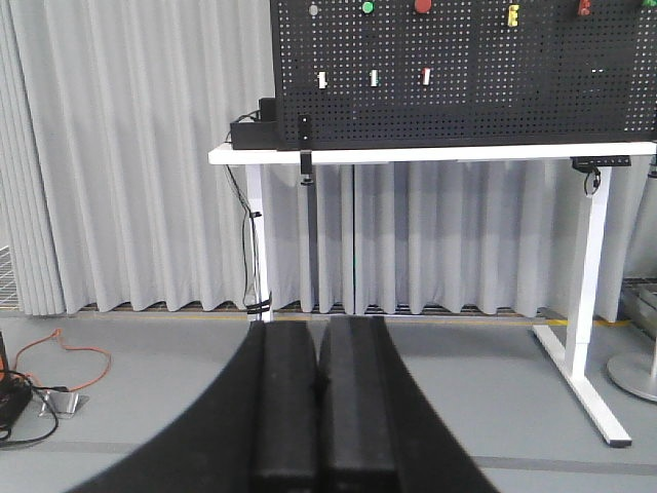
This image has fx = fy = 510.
From where the picture was taken, the surface at [414, 298] is about 2.14 m away.
Depth-wise, of the surface at [639, 412] and the surface at [357, 378], the nearer is the surface at [357, 378].
From the camera's viewpoint, the farther of the surface at [250, 205] and the surface at [382, 427] is the surface at [250, 205].
The distance from the camera to the surface at [220, 174] comes out to 2.10 m.
The distance from the surface at [639, 412] to the surface at [357, 378] is 1.84 m.
From the viewpoint of this photo, the surface at [104, 209] is 2.19 m away.
The 3D distance between the surface at [250, 205] and the surface at [104, 209] comes to 0.93 m.
